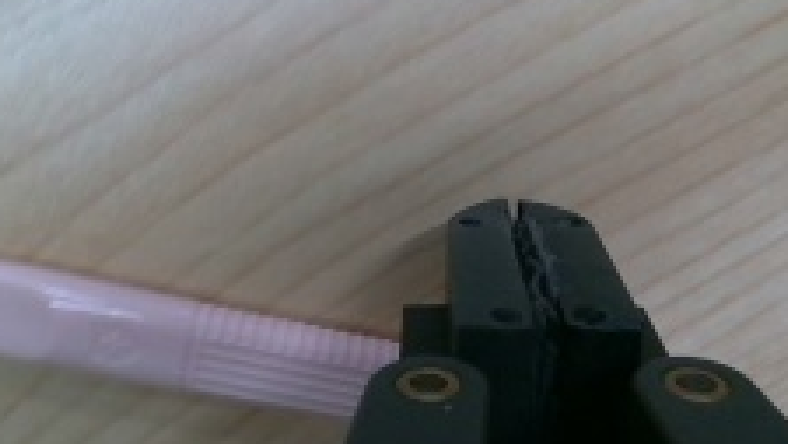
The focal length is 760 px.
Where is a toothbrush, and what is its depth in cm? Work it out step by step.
Pixel: (22, 312)
Edges: (32, 357), (49, 271)
Size in pixels = sqrt((49 - 32)**2 + (357 - 271)**2) = 88 px
True size ~ 1.2 cm
Distance = focal length * true size / size in pixels = 760 * 1.2 / 88 = 10.4 cm
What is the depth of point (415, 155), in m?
0.106
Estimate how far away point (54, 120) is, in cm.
9.8
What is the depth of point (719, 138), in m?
0.113
